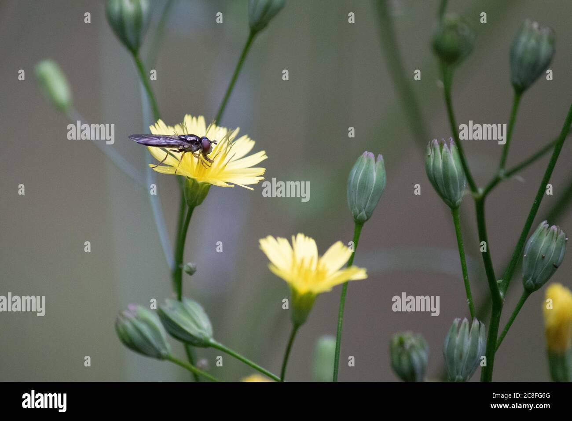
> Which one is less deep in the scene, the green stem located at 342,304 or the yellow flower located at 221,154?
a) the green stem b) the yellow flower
a
